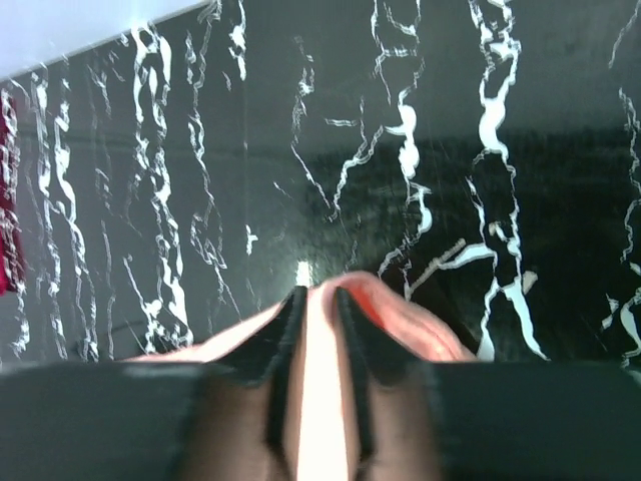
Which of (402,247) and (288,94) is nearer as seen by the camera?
(402,247)

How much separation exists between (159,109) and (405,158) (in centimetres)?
17.3

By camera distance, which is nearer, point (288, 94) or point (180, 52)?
point (288, 94)

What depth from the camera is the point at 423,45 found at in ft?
0.51

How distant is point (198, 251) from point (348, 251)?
0.11 m

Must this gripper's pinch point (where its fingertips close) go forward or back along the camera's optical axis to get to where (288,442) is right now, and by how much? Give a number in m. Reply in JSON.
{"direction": "back", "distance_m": 0.071}

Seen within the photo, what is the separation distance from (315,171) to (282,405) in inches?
5.45

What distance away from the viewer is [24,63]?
349mm

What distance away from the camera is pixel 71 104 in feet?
1.03

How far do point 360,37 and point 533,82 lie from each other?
0.245ft

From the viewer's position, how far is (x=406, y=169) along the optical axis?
16.5 centimetres

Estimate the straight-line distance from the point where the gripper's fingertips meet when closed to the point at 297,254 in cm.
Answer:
5.7

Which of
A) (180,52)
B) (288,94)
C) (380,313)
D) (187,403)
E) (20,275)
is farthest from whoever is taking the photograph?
(20,275)

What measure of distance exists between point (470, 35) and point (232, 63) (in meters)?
0.13

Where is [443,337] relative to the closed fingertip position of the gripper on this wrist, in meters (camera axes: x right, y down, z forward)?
(0.050, 0.018, 0.010)

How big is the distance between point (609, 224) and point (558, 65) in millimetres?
56

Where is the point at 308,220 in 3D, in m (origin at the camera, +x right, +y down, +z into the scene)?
(-0.008, -0.012, 0.197)

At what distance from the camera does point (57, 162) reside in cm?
34.0

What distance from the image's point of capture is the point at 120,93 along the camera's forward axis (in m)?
0.27

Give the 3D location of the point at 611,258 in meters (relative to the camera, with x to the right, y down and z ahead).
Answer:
(0.095, 0.004, 0.129)

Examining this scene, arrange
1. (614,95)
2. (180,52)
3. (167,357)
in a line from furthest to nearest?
1. (167,357)
2. (180,52)
3. (614,95)

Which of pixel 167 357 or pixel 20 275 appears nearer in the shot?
pixel 167 357

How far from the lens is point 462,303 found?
0.16 m

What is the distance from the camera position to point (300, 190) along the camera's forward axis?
197mm

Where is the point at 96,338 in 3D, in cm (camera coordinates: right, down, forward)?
(-19.9, 8.2, 34.0)

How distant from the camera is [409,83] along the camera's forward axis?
6.29 inches

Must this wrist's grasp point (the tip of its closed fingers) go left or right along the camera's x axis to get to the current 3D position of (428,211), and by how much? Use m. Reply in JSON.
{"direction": "right", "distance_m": 0.045}
